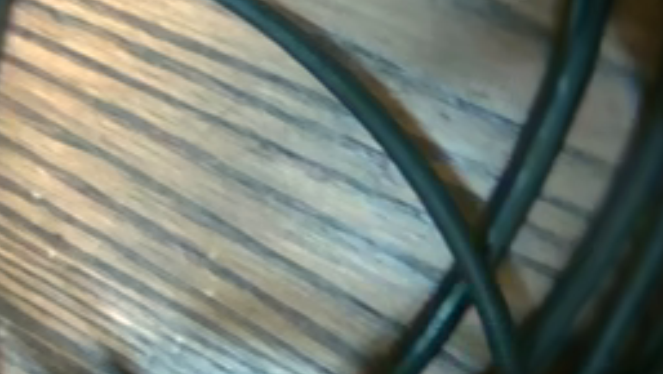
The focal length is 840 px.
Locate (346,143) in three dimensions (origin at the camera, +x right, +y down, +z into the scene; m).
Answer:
(0.001, -0.006, 0.114)

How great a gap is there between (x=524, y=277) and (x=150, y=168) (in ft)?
0.174

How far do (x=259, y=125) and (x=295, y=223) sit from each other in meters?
0.014

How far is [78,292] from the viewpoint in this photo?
0.125m

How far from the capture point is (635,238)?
106mm

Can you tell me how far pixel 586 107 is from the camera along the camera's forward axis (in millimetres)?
107

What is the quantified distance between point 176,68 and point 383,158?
0.104 ft

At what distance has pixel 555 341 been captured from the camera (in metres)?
0.109

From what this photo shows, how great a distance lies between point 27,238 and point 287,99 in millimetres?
48

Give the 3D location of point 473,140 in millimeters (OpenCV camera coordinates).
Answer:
(17, -6, 110)

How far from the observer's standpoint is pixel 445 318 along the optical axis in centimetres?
11.1

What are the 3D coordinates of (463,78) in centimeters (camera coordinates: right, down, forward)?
(1.5, -1.3, 10.9)

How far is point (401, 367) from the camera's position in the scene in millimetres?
113

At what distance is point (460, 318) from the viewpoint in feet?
0.366

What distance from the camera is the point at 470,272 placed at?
0.107 metres

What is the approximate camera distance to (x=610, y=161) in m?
0.107
